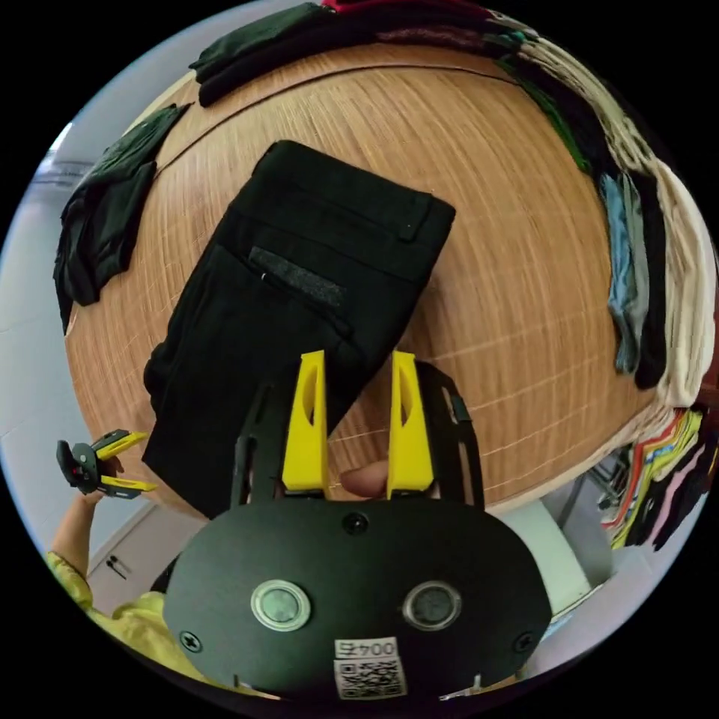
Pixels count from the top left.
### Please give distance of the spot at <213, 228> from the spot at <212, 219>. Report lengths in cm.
1.5

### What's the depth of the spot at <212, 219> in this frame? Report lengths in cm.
21.6

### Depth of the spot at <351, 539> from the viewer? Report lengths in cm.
4.2

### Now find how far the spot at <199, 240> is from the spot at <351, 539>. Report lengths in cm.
38.3

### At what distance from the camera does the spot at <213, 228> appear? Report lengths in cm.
22.3

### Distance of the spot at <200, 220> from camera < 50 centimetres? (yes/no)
Yes

